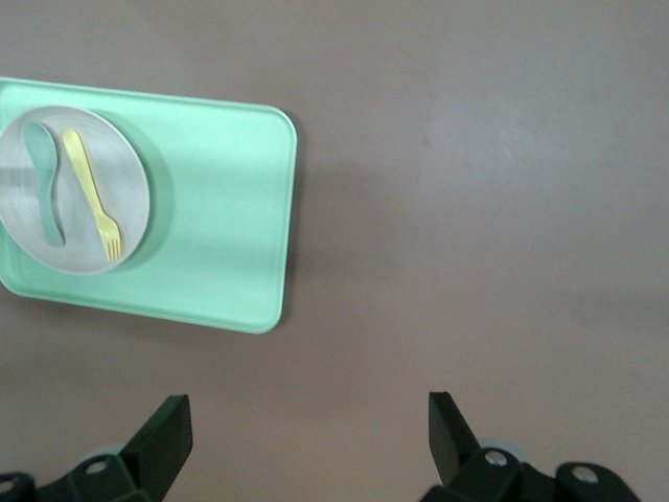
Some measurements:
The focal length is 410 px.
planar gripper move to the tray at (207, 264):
14.4cm left, 0.8cm up
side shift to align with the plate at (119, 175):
24.4cm left
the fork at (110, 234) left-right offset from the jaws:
26.1cm left
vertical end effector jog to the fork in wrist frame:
4.3cm up
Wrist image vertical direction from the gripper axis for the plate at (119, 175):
up
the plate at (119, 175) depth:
47.7cm
